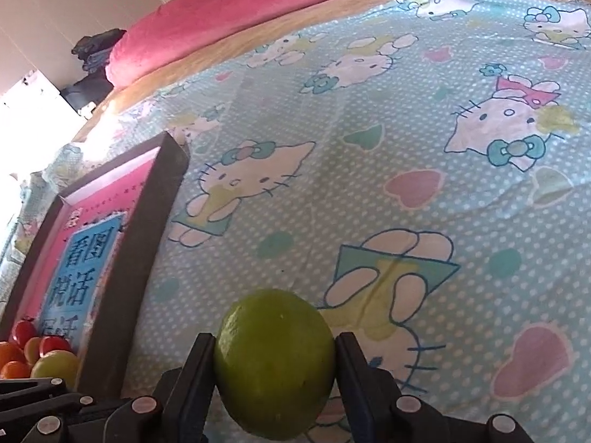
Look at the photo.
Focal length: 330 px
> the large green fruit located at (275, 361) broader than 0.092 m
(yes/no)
no
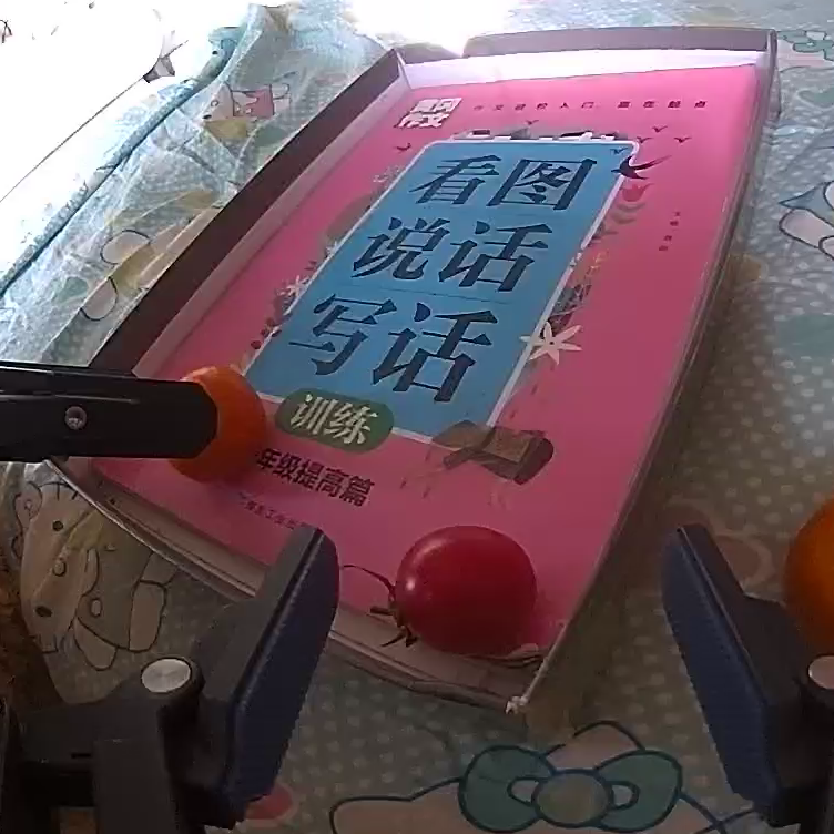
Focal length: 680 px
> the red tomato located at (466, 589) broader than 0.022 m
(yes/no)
yes
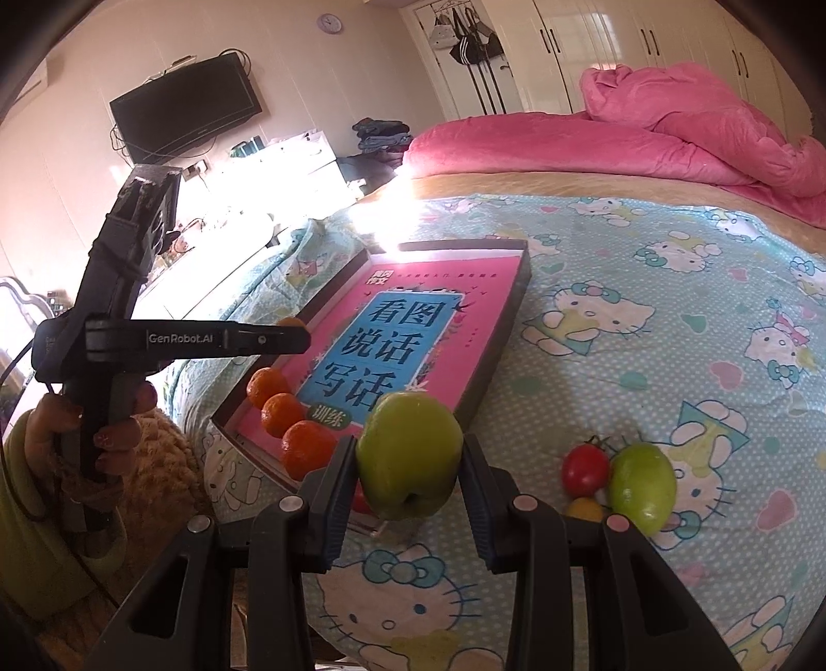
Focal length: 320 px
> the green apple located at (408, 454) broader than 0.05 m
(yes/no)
no
